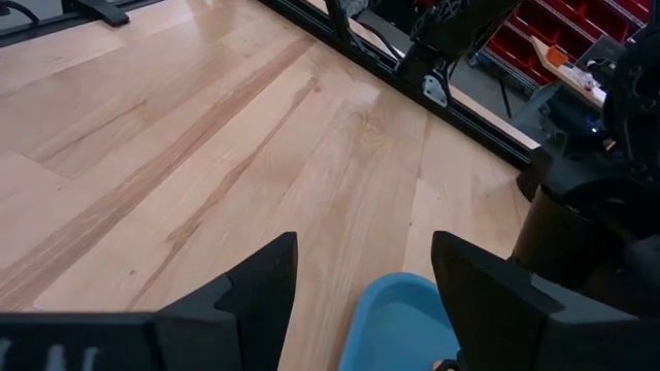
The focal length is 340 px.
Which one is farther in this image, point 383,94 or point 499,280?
point 383,94

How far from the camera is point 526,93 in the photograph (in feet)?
11.732

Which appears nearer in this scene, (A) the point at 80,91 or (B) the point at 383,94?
(A) the point at 80,91

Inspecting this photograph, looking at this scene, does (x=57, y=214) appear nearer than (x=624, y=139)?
No

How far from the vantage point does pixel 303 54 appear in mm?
519

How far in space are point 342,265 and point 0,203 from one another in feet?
0.809

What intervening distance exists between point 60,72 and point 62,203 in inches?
5.60

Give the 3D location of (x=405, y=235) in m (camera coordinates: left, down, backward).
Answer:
(-0.082, 0.051, -0.365)

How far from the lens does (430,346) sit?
0.953 feet

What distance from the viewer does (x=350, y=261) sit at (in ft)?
1.016

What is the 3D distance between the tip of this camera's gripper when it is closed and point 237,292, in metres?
0.053

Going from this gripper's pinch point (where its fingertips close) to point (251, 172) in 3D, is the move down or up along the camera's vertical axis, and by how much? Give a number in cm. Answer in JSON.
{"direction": "up", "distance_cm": 3.4}

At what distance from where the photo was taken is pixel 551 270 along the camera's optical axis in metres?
0.174

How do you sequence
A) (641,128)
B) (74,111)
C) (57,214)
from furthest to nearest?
(74,111) > (57,214) > (641,128)

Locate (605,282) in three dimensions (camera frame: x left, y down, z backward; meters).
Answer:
(-0.113, 0.039, -0.136)

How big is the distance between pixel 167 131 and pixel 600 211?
0.321 m

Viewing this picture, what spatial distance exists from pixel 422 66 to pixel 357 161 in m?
0.263

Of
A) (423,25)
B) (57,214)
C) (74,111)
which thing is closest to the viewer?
(57,214)

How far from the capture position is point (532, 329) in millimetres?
60

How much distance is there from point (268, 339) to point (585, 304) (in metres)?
0.063

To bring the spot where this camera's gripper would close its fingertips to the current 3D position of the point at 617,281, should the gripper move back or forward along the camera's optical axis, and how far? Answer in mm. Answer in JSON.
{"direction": "forward", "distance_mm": 22}

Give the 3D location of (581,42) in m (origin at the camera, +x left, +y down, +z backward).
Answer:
(-2.481, -1.451, -3.284)

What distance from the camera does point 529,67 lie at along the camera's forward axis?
11.318ft

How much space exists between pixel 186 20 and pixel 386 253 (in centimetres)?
38.8

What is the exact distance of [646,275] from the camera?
0.401ft

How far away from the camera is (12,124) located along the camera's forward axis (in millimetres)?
246

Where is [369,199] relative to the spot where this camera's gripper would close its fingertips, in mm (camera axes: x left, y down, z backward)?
(-33, -7, -267)
